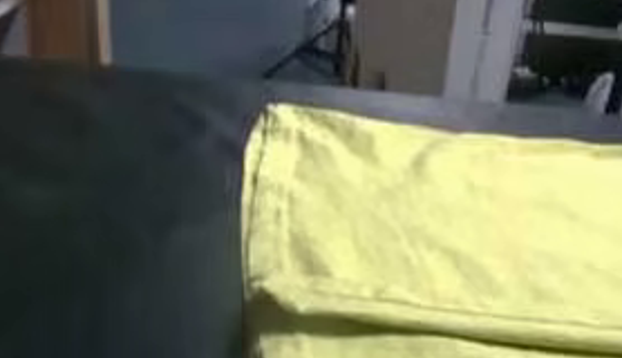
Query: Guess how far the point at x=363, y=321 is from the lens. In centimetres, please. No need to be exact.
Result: 28 centimetres
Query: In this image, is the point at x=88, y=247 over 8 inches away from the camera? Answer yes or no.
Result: Yes
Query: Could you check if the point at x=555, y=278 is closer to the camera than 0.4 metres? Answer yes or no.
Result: Yes
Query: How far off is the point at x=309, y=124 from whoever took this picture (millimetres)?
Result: 488 millimetres
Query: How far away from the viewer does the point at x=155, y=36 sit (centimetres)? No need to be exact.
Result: 391 centimetres
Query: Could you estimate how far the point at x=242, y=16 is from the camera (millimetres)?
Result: 4532 millimetres
